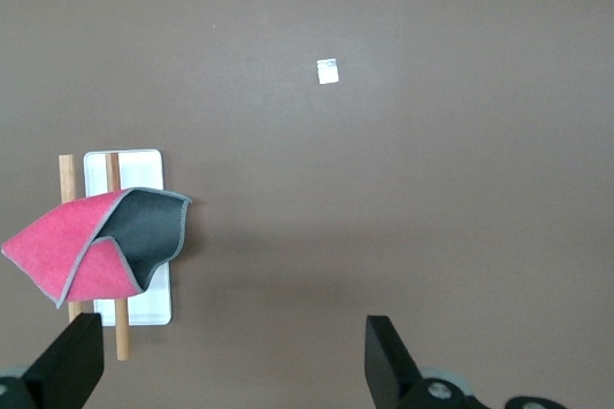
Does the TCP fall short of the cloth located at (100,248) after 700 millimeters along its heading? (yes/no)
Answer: No.
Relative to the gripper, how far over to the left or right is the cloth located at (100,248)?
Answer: Left by 164 millimeters.
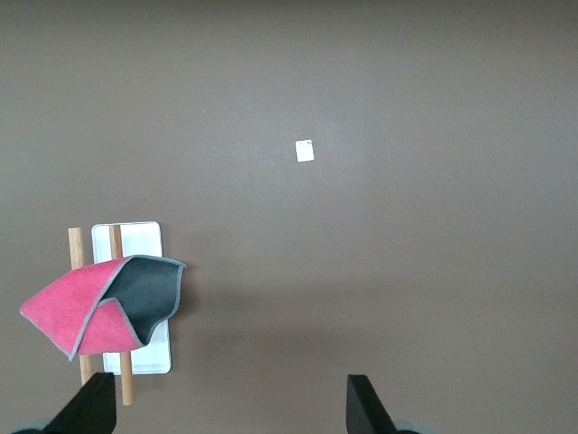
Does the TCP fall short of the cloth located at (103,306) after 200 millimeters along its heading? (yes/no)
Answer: Yes.
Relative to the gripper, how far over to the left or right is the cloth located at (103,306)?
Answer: Left by 179 millimeters.
